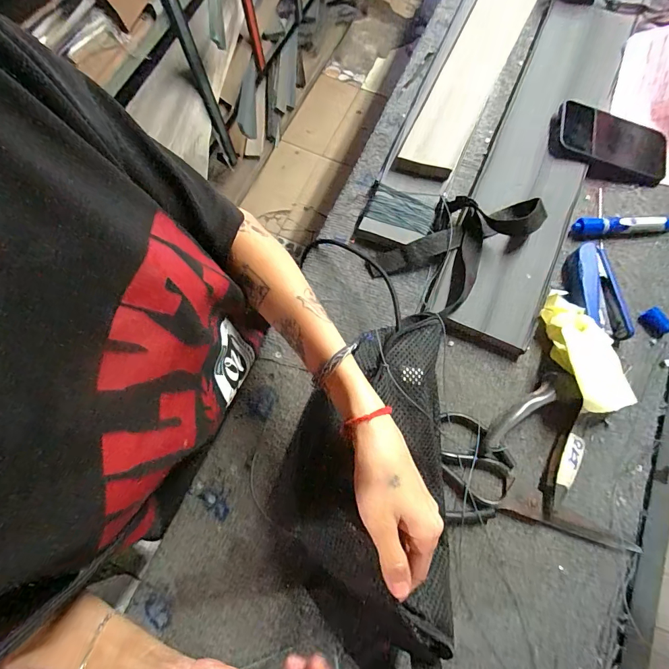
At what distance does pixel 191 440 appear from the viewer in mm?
288

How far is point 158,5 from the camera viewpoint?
747 mm

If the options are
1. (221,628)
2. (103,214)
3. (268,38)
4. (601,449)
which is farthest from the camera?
(268,38)

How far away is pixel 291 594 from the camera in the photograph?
0.362 meters

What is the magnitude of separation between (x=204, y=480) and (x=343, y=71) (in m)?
1.878

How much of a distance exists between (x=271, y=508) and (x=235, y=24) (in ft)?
4.009

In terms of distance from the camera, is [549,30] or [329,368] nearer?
[329,368]

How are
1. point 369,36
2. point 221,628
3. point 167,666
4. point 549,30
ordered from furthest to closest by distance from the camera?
point 369,36, point 549,30, point 221,628, point 167,666

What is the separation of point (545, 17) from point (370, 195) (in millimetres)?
402

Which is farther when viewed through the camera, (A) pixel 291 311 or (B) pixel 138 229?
(A) pixel 291 311

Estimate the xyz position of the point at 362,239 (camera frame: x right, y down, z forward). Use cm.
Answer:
(3.3, -11.2, 45.8)

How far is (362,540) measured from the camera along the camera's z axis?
0.367 metres

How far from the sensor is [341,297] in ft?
1.467

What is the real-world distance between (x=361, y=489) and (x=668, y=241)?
0.471m

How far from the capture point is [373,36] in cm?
170.5

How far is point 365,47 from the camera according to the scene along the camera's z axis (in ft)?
5.702

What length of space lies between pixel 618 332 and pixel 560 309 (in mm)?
72

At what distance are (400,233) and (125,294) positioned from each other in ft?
1.004

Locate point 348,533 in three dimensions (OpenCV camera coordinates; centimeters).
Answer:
(1.4, 18.7, 37.1)

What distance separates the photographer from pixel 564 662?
0.350 m

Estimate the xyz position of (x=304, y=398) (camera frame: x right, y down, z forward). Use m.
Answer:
(-0.032, 0.068, 0.415)

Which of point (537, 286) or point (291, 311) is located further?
point (537, 286)

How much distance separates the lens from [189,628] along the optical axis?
352mm
